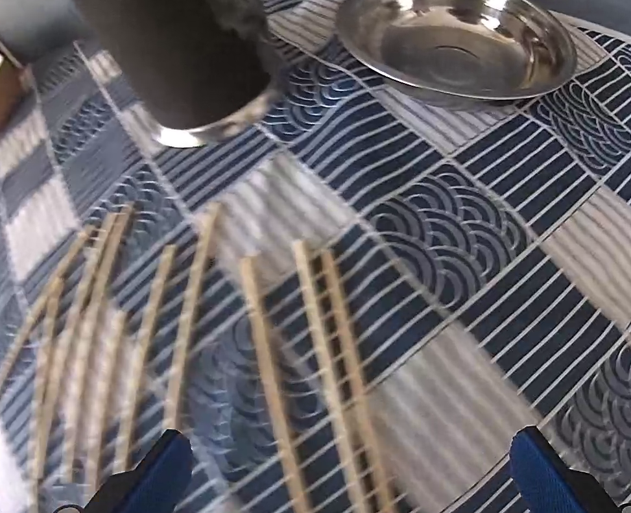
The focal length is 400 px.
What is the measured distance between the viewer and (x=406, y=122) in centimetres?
24.8

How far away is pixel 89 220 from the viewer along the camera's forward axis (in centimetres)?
26.5

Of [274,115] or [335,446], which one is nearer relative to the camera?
[335,446]

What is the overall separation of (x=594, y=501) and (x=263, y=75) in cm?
28.0

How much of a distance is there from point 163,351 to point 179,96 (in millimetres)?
161

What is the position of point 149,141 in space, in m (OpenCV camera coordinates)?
(-0.128, -0.092, 0.283)

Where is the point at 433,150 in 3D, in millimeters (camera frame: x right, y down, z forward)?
(72, -68, 237)

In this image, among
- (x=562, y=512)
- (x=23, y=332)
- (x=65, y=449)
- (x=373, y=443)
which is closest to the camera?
(x=562, y=512)

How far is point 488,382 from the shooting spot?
17.7cm

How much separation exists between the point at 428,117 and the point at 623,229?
0.15 metres

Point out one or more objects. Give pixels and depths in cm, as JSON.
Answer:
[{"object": "tablecloth", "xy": [575, 279], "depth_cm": 18.9}, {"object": "shallow steel dish", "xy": [455, 42], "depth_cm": 27.1}, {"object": "tumbler", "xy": [179, 19], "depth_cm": 18.4}]

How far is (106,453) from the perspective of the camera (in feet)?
0.64

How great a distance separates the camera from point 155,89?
232 mm

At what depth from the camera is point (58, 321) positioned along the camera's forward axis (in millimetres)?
237

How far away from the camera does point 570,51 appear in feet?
0.68

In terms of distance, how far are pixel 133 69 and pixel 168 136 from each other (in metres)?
0.07

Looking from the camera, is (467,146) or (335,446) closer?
(335,446)

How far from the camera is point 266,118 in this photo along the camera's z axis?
26.9cm
